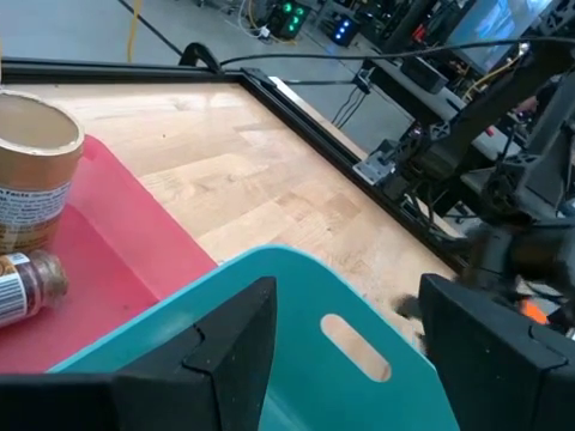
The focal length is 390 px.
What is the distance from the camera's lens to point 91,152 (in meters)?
0.329

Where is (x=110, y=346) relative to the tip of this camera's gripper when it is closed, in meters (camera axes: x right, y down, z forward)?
(-0.089, 0.034, 0.054)

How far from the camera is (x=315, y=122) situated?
2.604ft

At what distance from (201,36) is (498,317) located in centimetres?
389.4

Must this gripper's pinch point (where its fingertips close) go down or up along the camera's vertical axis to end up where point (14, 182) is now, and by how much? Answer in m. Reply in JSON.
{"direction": "up", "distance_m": 0.039}

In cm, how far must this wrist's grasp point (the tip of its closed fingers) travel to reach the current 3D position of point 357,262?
43.3

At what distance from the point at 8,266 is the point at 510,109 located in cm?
60.6

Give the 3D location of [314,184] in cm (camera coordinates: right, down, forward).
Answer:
(4.5, -5.0, 63.0)

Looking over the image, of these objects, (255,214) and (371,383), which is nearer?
(371,383)

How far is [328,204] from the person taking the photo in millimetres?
608

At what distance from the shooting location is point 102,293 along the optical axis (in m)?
0.308

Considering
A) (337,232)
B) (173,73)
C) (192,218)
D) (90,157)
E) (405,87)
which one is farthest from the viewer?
(405,87)

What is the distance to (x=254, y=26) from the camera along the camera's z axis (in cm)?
459.5

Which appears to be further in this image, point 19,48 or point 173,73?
point 19,48

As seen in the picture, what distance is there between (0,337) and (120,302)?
0.077 metres

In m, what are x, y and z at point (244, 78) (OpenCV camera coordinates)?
(-0.082, -0.267, 0.763)

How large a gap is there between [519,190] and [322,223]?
257 millimetres

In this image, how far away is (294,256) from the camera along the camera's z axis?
0.272 metres

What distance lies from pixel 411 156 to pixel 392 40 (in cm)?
58.5

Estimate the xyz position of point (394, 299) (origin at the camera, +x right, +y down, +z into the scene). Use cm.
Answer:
(14.5, 11.4, 51.4)

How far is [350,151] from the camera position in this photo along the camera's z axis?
2.559 feet

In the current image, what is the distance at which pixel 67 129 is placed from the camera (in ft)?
0.815

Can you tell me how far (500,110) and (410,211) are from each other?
0.790 feet

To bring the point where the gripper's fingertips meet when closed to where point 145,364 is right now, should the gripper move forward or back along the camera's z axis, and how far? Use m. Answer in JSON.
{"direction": "back", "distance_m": 0.047}

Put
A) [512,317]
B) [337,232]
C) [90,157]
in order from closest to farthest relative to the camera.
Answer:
[512,317] < [90,157] < [337,232]

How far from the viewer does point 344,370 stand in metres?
0.291

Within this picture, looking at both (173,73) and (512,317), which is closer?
(512,317)
